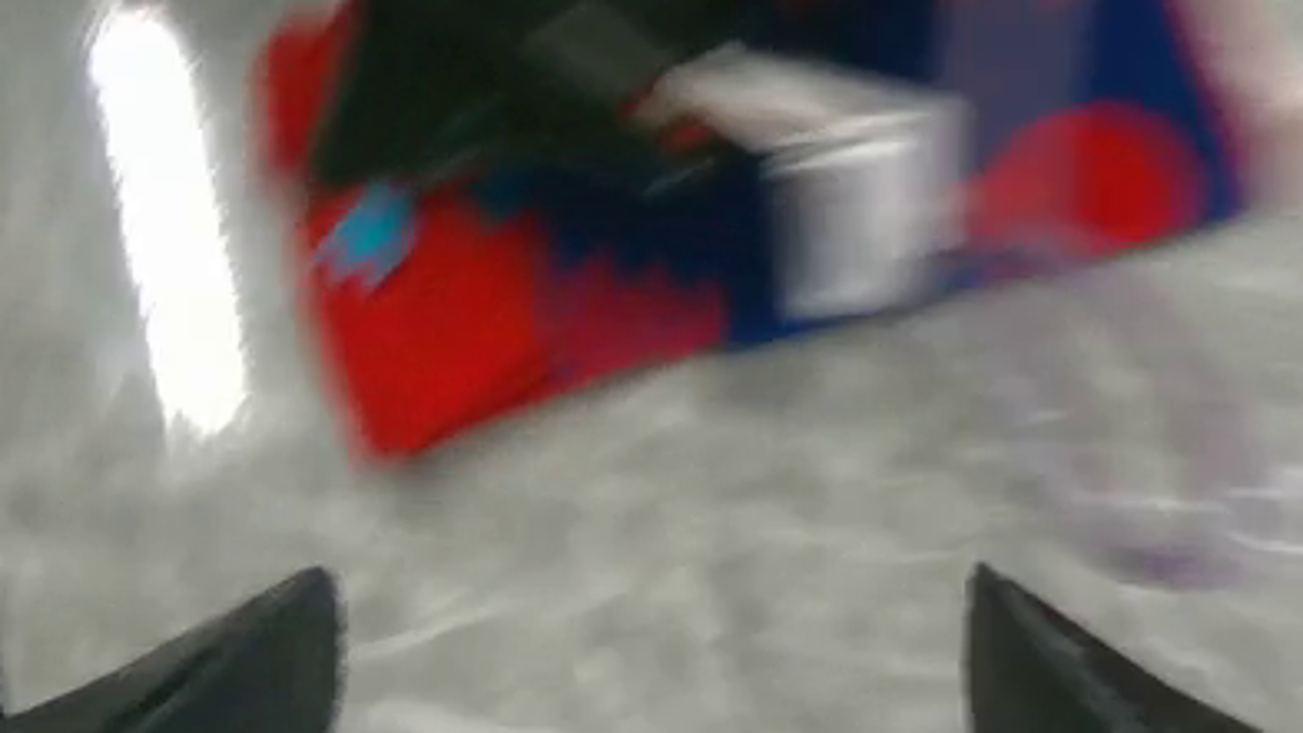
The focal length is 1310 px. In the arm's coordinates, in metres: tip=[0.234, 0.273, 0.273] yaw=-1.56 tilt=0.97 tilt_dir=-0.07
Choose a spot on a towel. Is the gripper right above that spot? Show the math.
Towel: pixel (734, 200)
Spot straight below the gripper: (588, 575)
Error right in the picture ≈ 0.043 m
Error up in the picture ≈ 0.117 m
Picture right, in the arm's axes = (cos(yaw), sin(yaw)) = (cos(-1.56), sin(-1.56)) = (0.011, -1.000)
Picture up, in the arm's axes = (-sin(yaw), cos(yaw)) = (1.000, 0.011)
Move = error right × picture right + error up × picture up = 0.043 × (0.011, -1.000) + 0.117 × (1.000, 0.011) = (0.117, -0.042) m
Target = tip + move = (0.234, 0.273) + (0.117, -0.042) = (0.351, 0.231) m
Length of the move = √(0.117² + (-0.042)²) = 0.124 m
Lined up (within 0.02 m)? 0.124 ≥ 0.02, so no
